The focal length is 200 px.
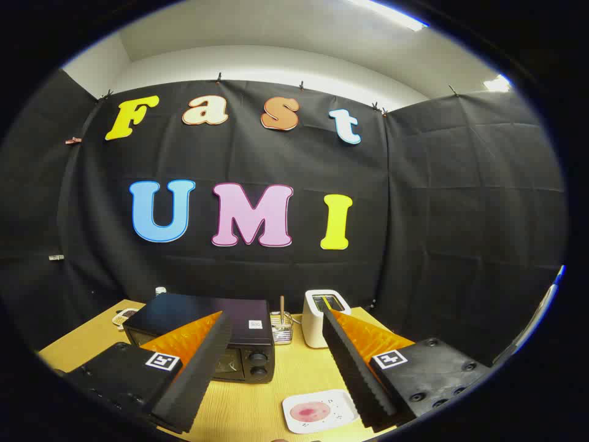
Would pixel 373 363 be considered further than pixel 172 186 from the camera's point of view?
No

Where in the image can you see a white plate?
[338, 416]

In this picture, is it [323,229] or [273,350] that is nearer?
[273,350]

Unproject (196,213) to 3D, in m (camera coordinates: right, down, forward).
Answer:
(-0.431, -0.039, 0.810)

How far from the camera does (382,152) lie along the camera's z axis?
44.77 inches

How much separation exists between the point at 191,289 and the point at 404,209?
1.208m

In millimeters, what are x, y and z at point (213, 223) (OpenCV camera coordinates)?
(-352, 9, 831)

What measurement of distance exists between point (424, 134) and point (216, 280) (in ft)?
4.769

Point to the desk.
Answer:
[250,405]

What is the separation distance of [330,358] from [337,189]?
859 millimetres

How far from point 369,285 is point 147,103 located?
179.1 centimetres

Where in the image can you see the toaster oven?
(234, 320)

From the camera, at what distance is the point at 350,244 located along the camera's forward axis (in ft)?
3.346

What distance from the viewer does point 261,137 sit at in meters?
0.911

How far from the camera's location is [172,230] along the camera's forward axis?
0.773 metres

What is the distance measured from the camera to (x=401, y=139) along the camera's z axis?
1064mm

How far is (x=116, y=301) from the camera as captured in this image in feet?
2.091

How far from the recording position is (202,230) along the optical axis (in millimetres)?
814

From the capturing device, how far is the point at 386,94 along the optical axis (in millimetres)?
1167

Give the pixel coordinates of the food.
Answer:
(310, 410)

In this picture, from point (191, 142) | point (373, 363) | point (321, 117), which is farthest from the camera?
point (321, 117)
